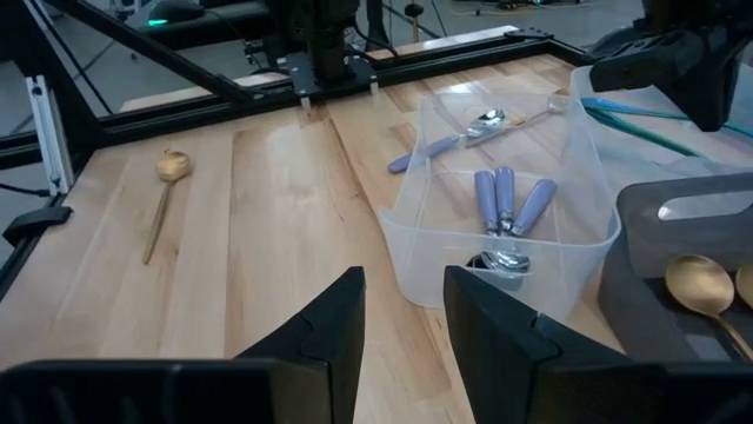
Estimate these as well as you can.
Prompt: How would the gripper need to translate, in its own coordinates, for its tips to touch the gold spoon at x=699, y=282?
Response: Right by 8.1 in, then down by 2.9 in, then forward by 4.8 in.

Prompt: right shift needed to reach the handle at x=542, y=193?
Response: Yes.

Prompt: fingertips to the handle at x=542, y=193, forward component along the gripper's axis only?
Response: 9.3 in.

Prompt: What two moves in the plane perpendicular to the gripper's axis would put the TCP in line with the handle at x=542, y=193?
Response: Right by 5.6 in, then down by 1.9 in.

